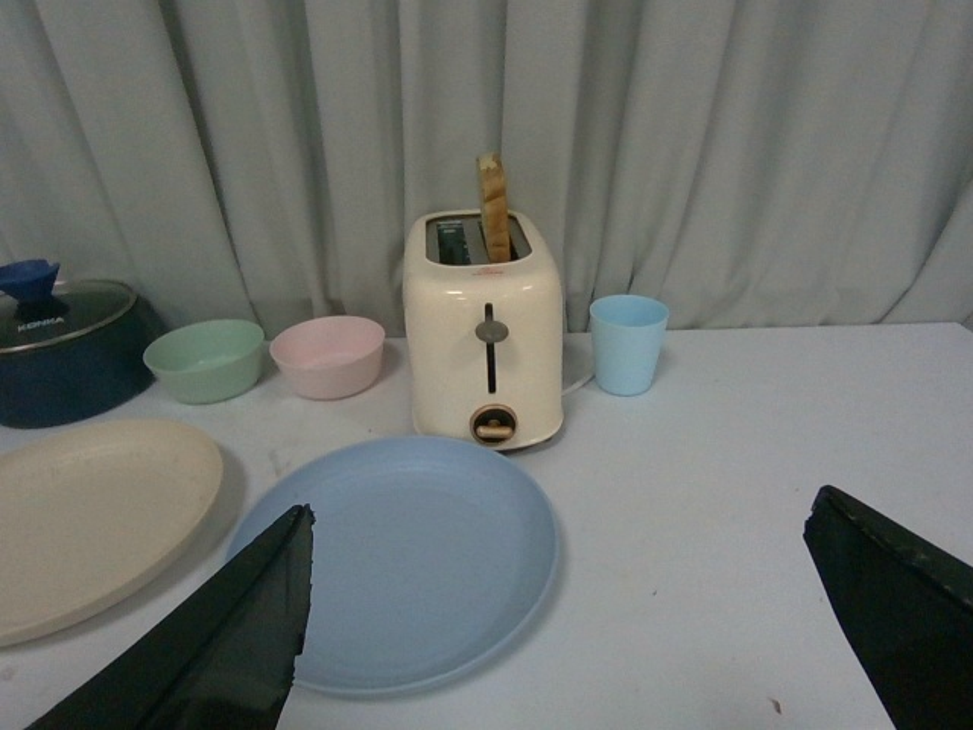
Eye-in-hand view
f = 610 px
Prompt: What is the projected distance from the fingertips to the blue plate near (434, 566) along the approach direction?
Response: about 221 mm

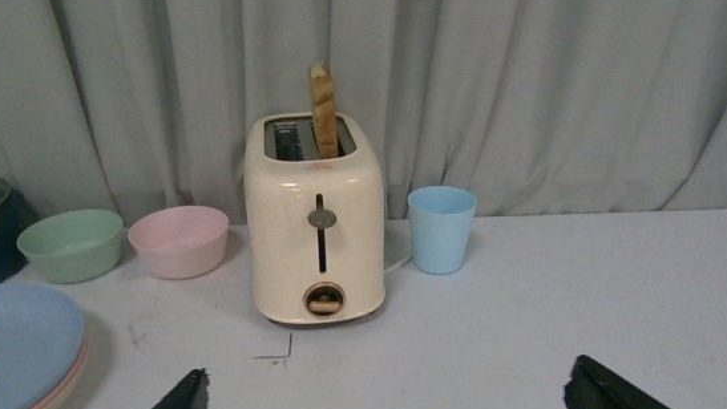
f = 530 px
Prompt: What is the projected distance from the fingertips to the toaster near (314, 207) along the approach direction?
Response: about 342 mm

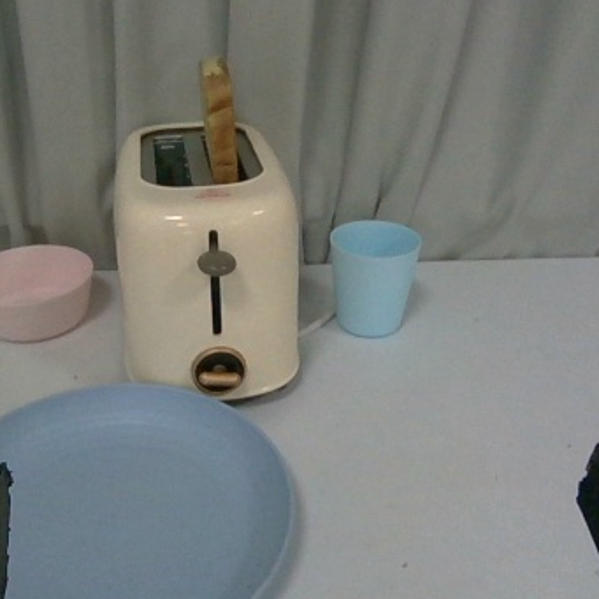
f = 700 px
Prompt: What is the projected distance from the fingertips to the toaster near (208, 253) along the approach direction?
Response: about 337 mm

